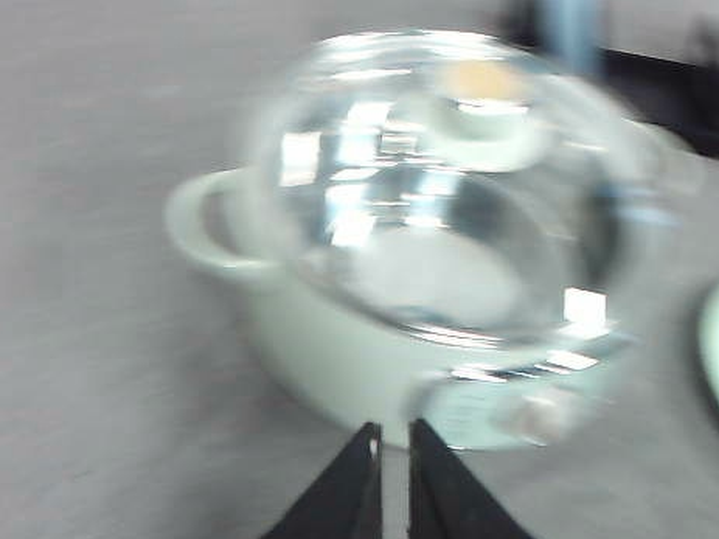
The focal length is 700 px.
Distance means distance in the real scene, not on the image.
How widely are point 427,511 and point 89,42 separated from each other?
0.668 meters

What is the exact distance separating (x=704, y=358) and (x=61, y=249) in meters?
0.464

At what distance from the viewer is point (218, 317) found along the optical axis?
1.593 feet

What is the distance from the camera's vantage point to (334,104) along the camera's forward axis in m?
0.440

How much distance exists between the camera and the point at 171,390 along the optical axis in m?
0.449

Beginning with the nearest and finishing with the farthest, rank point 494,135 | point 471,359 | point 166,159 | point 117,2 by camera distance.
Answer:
point 471,359 < point 494,135 < point 166,159 < point 117,2

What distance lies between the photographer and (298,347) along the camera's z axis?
1.240ft

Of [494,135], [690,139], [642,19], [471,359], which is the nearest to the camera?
[471,359]

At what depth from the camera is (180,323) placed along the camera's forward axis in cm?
48.1

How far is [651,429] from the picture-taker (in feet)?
1.494

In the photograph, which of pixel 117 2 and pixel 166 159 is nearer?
pixel 166 159

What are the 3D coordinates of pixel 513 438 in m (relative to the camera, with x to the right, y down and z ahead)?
(0.081, 0.090, 0.368)

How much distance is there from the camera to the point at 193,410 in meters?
0.441

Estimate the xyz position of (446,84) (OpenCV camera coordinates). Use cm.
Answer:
(4.3, -9.2, 35.0)

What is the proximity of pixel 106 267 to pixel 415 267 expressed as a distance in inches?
8.46

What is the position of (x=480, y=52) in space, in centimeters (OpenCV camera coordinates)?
(8.0, -14.4, 46.3)

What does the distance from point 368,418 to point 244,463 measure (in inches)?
3.46

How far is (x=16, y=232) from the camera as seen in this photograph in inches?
20.39

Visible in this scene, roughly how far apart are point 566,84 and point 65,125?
39.5 cm

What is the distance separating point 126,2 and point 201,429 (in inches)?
18.36

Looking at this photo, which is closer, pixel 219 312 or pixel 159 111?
pixel 219 312

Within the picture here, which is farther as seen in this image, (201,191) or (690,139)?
(690,139)

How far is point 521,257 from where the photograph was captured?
495 millimetres
